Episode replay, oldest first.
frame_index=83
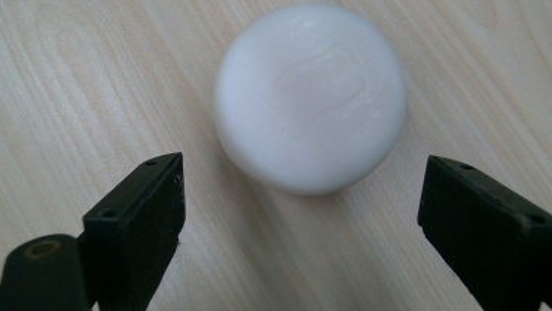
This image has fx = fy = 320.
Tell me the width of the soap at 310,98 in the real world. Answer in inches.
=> 2.5
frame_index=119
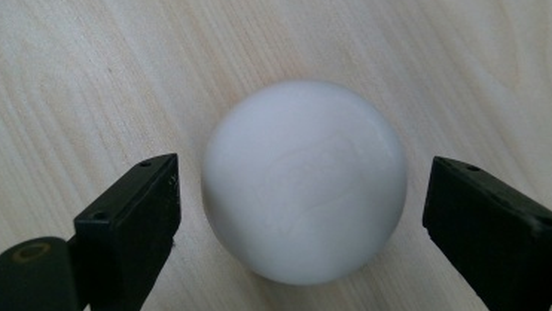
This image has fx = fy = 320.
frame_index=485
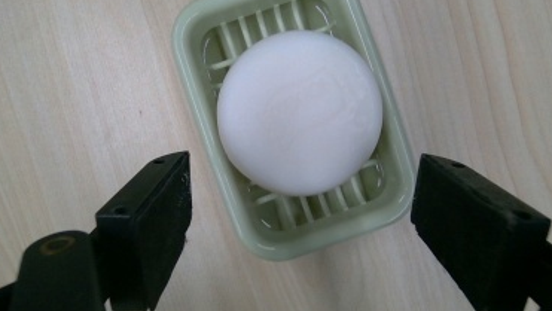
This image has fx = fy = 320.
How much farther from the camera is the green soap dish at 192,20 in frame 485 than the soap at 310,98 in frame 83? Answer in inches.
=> 1.4
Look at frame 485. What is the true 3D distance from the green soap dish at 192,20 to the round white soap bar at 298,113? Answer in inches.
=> 2.5
